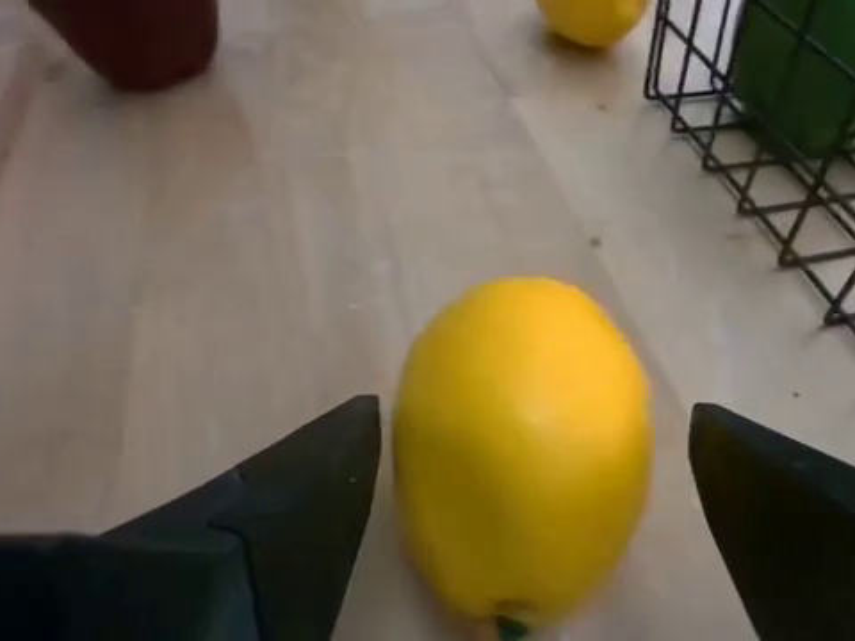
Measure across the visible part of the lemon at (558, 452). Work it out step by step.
True size ≈ 4.4 cm
Endpoints: (394, 452), (651, 452)
Size in pixels = 651 - 394 = 257 px
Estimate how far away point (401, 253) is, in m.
0.18
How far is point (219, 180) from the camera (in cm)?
20.3
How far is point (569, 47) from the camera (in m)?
0.28
